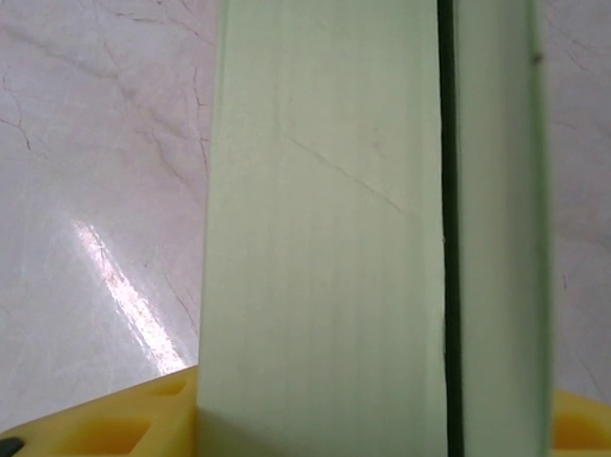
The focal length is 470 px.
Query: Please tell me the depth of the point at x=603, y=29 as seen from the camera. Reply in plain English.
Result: The camera is 6.5 inches from the point at x=603, y=29.
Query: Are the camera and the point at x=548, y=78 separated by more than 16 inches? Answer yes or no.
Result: No.
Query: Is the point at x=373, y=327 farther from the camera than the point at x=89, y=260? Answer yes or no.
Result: No.
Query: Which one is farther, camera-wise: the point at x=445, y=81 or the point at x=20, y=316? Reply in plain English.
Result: The point at x=20, y=316 is further.
